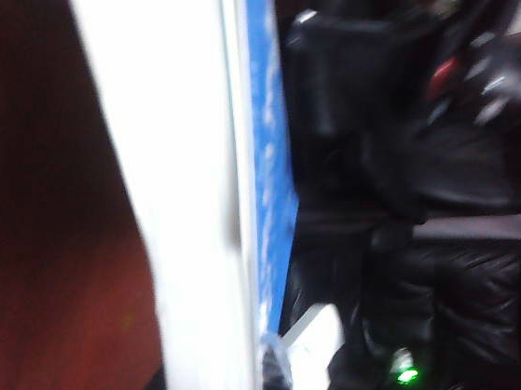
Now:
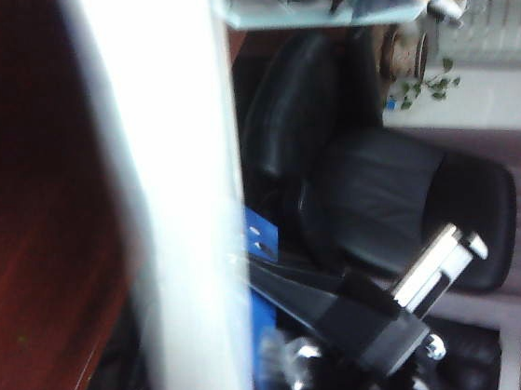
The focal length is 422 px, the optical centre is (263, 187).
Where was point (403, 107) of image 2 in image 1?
hidden
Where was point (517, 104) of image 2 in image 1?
out of view
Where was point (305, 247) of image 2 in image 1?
[379, 200]
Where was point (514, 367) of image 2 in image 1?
out of view
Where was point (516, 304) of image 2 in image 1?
out of view
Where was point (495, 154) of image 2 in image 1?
out of view
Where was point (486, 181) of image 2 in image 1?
out of view
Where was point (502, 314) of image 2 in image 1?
out of view
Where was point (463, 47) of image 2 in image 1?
out of view
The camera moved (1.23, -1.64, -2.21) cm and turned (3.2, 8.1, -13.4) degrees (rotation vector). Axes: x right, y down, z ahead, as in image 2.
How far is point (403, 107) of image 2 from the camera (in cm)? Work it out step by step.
Match in image 1: hidden, so can't triangulate
Depth by eye ≈ 148.3 cm
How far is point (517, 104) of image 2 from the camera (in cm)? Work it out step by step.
Match in image 1: out of view, so can't triangulate
Depth by eye ≈ 137.5 cm
